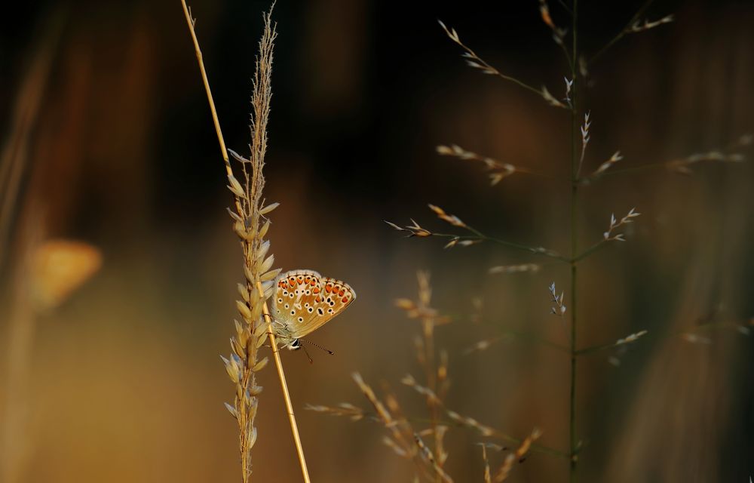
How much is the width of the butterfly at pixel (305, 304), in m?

about 0.014 meters

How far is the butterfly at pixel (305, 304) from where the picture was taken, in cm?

about 16.0 centimeters

